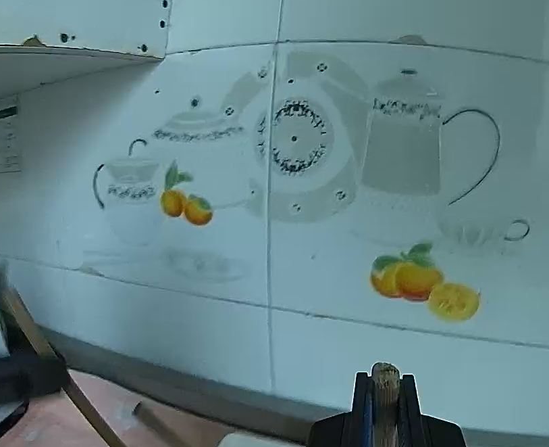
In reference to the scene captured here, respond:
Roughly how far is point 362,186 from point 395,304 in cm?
11.0

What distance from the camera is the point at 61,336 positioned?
22.58 inches

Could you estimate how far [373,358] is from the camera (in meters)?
0.378

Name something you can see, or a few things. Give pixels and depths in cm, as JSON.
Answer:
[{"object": "tiled wall", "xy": [448, 24], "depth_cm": 29.0}]

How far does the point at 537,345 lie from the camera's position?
0.310m

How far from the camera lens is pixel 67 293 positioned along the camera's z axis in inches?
21.36

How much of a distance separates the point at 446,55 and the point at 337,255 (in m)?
0.198

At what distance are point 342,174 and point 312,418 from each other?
0.250m

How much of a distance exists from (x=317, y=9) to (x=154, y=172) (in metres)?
0.225

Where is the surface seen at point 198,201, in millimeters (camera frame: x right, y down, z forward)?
(-77, -23, 415)

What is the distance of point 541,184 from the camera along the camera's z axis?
0.933 ft

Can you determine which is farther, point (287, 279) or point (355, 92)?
point (287, 279)

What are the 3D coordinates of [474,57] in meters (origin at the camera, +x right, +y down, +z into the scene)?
(0.149, -0.139, 0.287)

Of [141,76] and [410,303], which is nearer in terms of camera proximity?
[410,303]

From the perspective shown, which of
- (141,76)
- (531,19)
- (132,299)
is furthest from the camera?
(132,299)

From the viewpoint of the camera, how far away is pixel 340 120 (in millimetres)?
343

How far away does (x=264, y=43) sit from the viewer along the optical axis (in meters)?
0.355

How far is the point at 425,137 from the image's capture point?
31.7 cm
